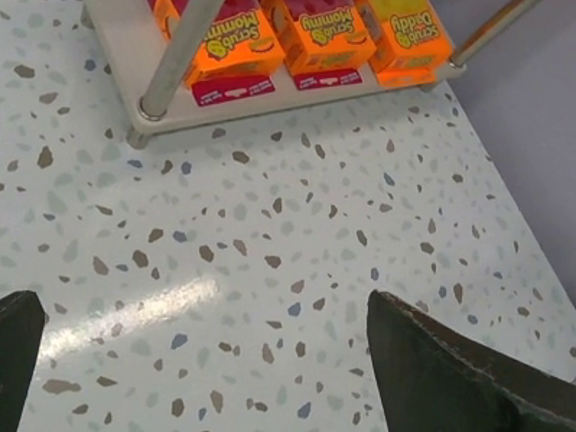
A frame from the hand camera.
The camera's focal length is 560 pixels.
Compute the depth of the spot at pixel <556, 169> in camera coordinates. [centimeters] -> ~83.2 cm
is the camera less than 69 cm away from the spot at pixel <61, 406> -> Yes
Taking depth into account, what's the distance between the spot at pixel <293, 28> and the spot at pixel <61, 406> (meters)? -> ~0.449 m
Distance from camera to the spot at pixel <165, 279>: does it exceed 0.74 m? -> No
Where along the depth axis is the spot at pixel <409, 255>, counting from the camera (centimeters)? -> ~71.6 cm
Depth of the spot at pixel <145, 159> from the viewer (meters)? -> ~0.592 m
